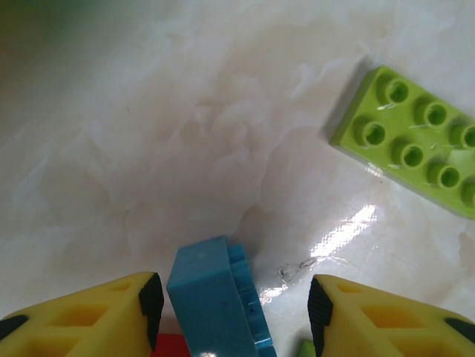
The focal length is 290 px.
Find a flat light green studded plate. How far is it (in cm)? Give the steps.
Location: (412, 137)
Edge pixels: (399, 182), (444, 101)
Span in pixels = sqrt((444 - 399)^2 + (182 - 101)^2) = 93 px
Real span: about 3.1 cm
Distance = focal length * real span / span in pixels = 290 * 3.1 / 93 = 9.7 cm
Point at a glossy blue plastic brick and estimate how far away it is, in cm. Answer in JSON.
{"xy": [211, 298], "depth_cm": 8.3}
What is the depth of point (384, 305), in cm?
7.0
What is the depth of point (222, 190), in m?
0.112
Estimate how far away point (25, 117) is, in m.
0.104
